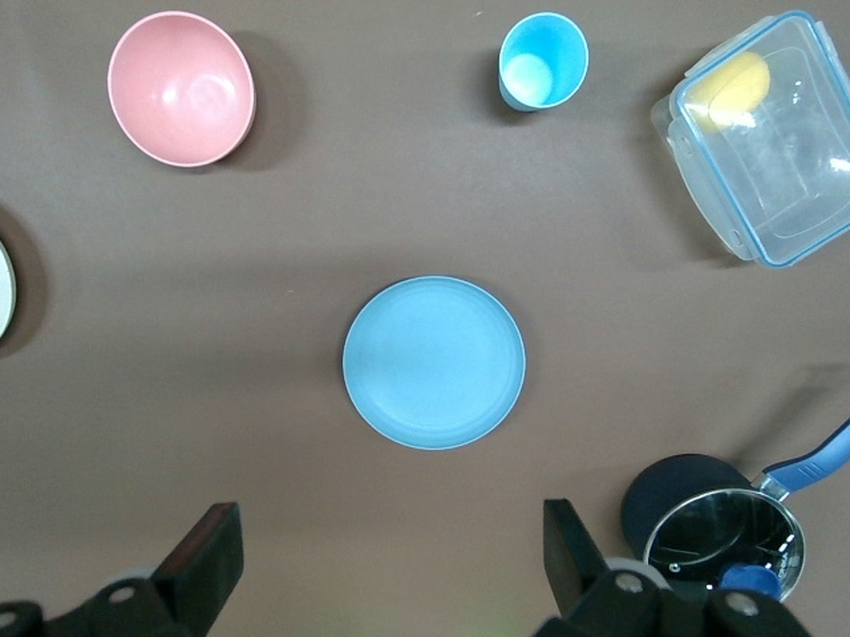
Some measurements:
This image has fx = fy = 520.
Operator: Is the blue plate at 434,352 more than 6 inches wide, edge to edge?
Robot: Yes.
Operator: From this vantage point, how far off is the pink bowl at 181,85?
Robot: 20.1 inches.
